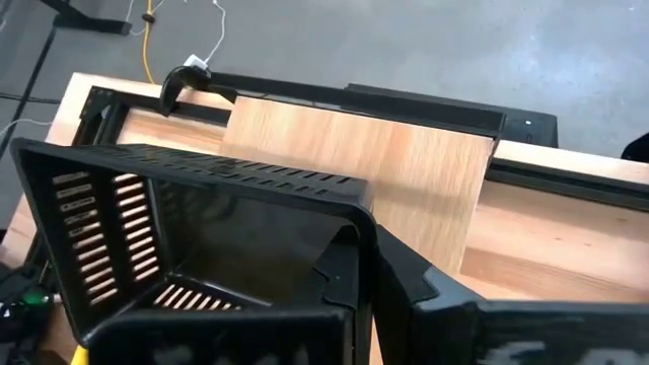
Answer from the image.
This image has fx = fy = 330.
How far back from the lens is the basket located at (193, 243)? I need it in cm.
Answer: Depth: 19.5 centimeters.
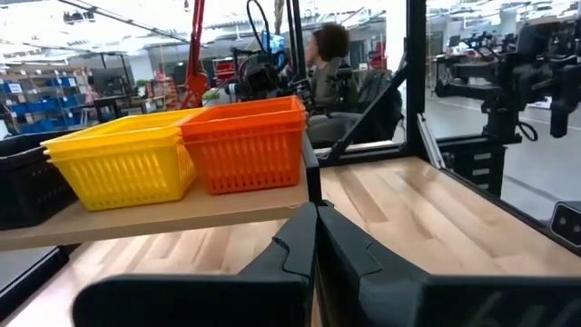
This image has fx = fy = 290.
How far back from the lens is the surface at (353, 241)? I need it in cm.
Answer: Depth: 7.3 centimeters.
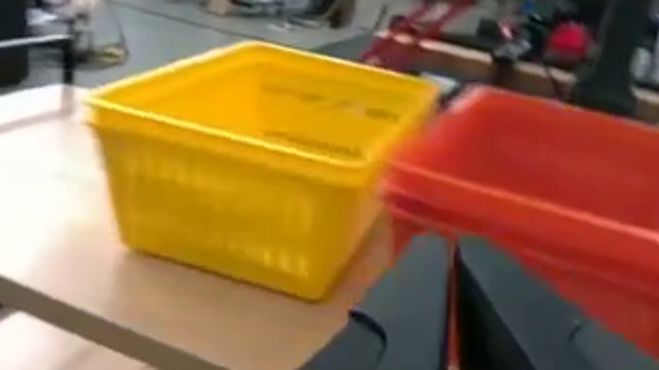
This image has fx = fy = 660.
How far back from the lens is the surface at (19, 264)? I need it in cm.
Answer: Depth: 27.1 centimeters.
